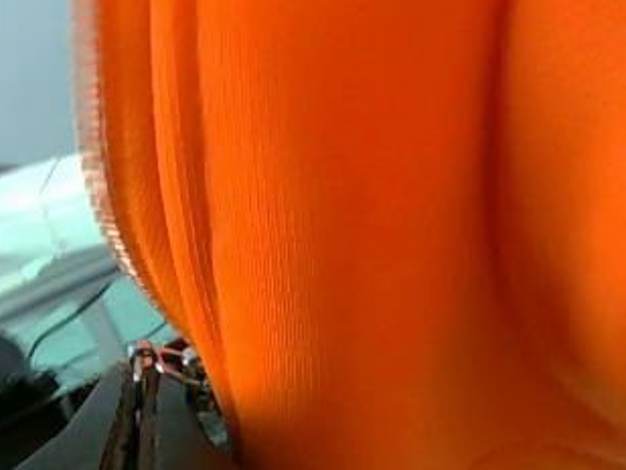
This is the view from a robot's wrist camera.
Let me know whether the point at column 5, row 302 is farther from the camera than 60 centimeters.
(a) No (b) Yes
(b)
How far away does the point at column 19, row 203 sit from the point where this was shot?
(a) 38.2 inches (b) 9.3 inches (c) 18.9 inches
(c)
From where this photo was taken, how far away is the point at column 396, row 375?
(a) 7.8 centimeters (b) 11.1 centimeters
(b)
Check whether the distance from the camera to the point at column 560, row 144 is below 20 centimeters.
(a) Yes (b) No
(a)
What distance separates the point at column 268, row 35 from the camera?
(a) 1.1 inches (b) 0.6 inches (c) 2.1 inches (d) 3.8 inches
(d)
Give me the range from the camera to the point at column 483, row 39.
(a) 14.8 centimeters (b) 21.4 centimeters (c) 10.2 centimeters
(c)
